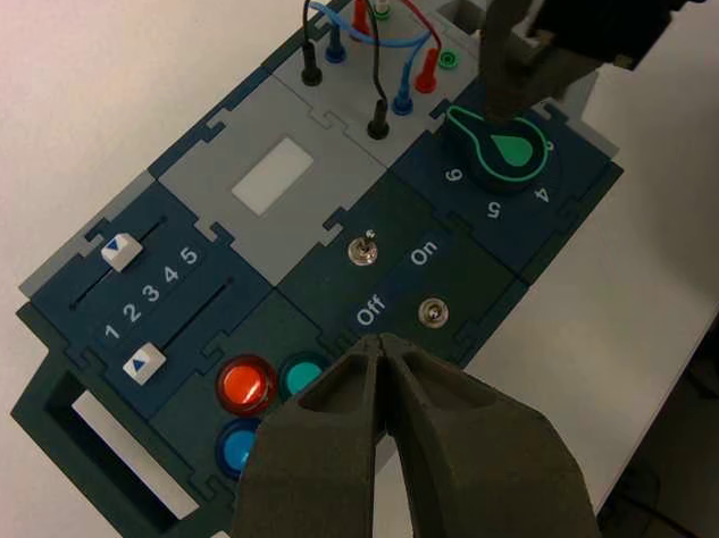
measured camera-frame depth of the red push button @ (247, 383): 26 centimeters
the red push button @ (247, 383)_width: 3 centimeters
